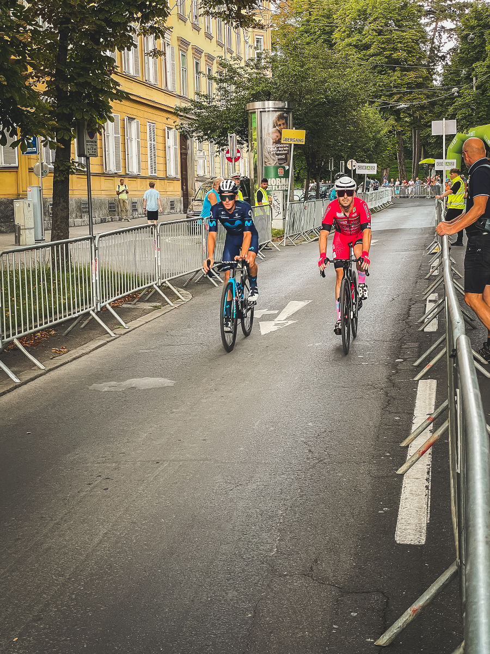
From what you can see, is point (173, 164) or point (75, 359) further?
point (173, 164)

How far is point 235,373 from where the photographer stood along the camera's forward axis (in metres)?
8.65

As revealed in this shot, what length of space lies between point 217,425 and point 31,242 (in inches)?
672

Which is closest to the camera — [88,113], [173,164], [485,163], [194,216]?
[485,163]

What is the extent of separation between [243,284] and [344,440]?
435cm

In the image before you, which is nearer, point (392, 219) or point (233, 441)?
point (233, 441)

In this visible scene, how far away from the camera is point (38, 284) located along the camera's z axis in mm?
9812

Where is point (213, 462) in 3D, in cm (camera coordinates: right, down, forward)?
(-22, 92, 578)

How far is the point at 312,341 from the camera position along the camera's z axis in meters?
10.2

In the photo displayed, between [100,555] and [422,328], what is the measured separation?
709 cm

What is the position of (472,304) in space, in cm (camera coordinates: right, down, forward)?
(220, -22, 827)

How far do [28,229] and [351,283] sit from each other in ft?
48.9

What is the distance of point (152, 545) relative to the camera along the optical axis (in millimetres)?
4441

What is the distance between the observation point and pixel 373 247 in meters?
23.8

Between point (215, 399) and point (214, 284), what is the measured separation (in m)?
9.20

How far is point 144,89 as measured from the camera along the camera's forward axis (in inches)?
1590

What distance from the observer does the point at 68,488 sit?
5406 millimetres

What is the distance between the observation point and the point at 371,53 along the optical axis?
7094 centimetres

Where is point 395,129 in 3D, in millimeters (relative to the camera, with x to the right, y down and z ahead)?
(12840, -16834, 72750)

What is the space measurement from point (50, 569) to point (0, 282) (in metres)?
5.35

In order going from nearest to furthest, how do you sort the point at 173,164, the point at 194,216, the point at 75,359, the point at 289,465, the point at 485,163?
the point at 289,465, the point at 485,163, the point at 75,359, the point at 194,216, the point at 173,164

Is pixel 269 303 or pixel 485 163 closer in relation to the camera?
pixel 485 163

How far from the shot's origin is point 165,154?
43.9 meters
